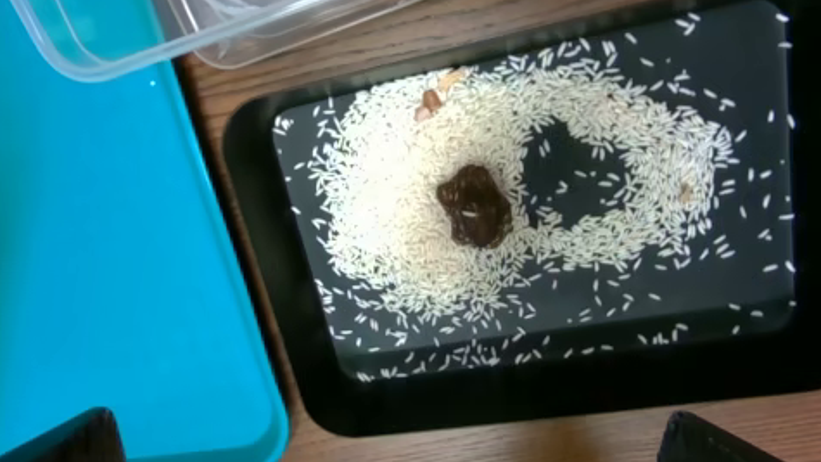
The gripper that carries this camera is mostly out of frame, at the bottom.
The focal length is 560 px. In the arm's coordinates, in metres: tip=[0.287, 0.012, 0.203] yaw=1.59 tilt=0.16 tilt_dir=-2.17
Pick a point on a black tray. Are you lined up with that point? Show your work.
Black tray: pixel (794, 352)
Where the gripper would land: (443, 174)
Error right in the picture ≈ 0.181 m
Error up in the picture ≈ -0.083 m
Picture right, in the arm's axes = (cos(yaw), sin(yaw)) = (cos(1.59), sin(1.59)) = (-0.019, 1.000)
Picture up, in the arm's axes = (-sin(yaw), cos(yaw)) = (-1.000, -0.019)
Move = error right × picture right + error up × picture up = 0.181 × (-0.019, 1.000) + (-0.083) × (-1.000, -0.019) = (0.080, 0.183) m
Goal = tip + move = (0.287, 0.012) + (0.080, 0.183) = (0.367, 0.195) m
Length of the move = √(0.080² + 0.183²) = 0.200 m
Lined up (within 0.02 m)? 0.200 ≥ 0.02, so no
